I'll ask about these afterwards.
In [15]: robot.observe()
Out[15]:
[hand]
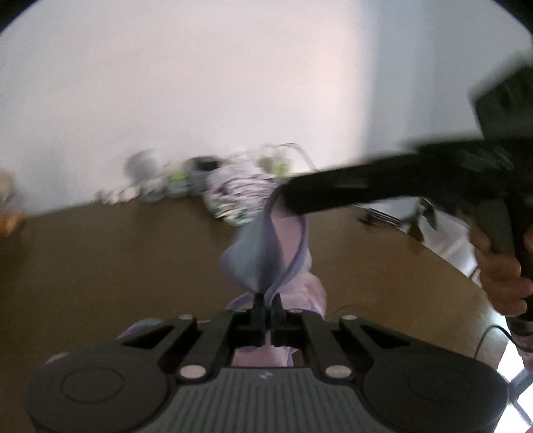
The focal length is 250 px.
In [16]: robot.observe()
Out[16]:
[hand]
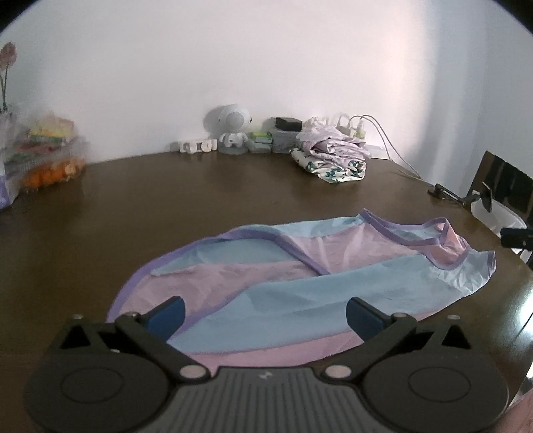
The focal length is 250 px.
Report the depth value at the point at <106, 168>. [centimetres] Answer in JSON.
{"result_cm": 52.7}
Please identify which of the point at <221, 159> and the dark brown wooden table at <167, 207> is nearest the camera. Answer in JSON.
{"result": "dark brown wooden table at <167, 207>"}
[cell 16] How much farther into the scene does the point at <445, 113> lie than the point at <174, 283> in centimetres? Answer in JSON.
{"result_cm": 55.3}
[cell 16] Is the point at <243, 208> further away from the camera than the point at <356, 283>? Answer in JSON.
{"result": true}
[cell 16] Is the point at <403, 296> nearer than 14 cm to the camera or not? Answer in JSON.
{"result": false}
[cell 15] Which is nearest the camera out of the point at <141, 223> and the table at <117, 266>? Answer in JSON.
{"result": "table at <117, 266>"}
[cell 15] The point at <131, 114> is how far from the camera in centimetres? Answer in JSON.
{"result_cm": 54.0}
